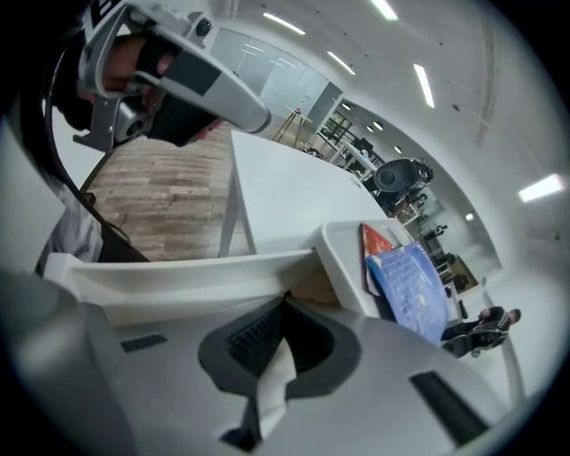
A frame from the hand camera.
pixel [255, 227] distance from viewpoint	16.5 cm.
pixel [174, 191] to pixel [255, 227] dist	119.7 cm.
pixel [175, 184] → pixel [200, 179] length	23.7 cm.
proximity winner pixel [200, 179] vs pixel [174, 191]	Pixel [174, 191].
